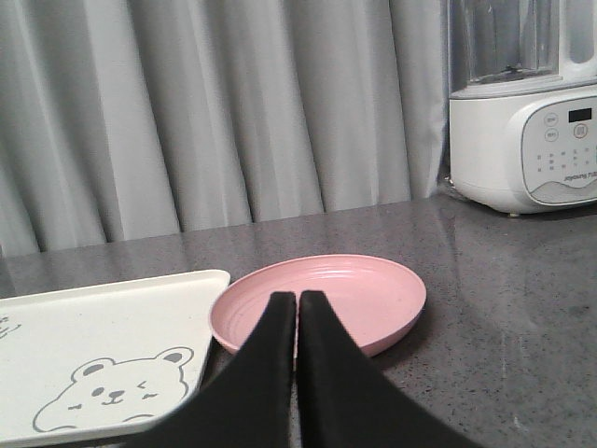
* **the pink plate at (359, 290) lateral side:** right
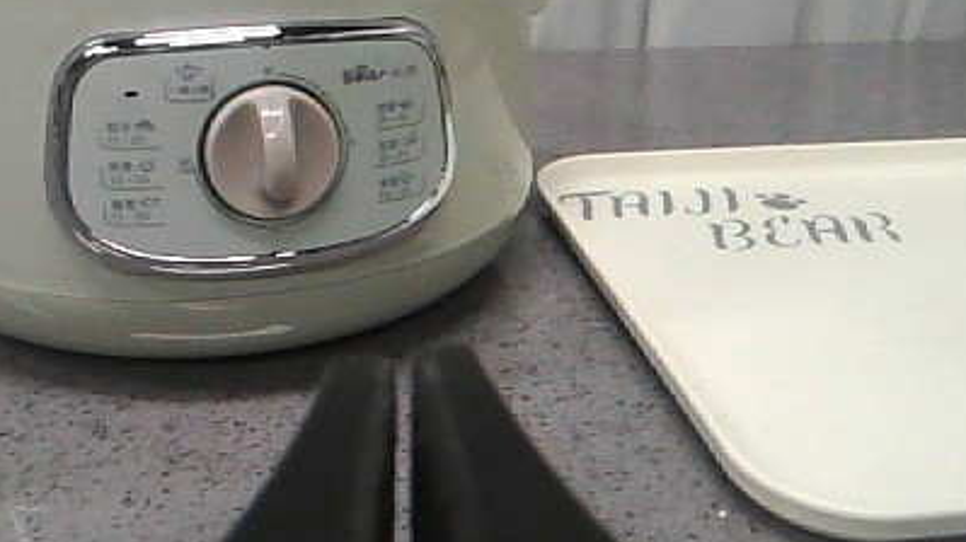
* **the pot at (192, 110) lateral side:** left
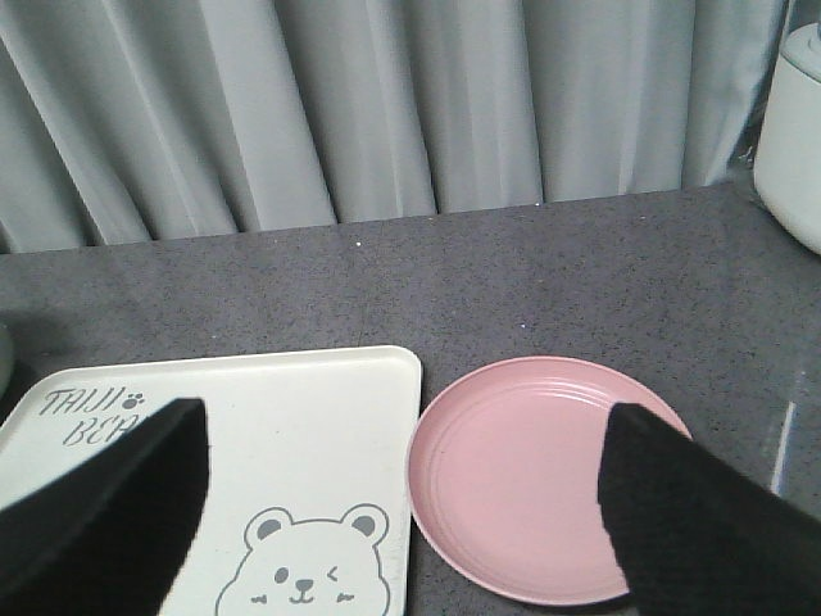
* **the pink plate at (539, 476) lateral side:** right
